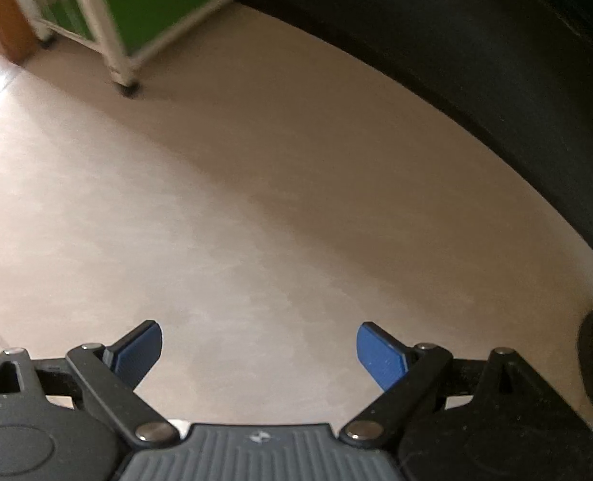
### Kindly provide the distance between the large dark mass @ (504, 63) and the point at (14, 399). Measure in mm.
approx 555 mm

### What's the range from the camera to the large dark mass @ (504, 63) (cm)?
Somewhere near 39.2 cm.

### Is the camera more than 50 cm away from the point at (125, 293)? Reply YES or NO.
NO.

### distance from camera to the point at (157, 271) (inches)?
Estimated at 10.1 in.

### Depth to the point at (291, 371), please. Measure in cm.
It's about 24.5 cm away.

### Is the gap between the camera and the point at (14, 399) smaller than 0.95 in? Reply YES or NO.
NO.

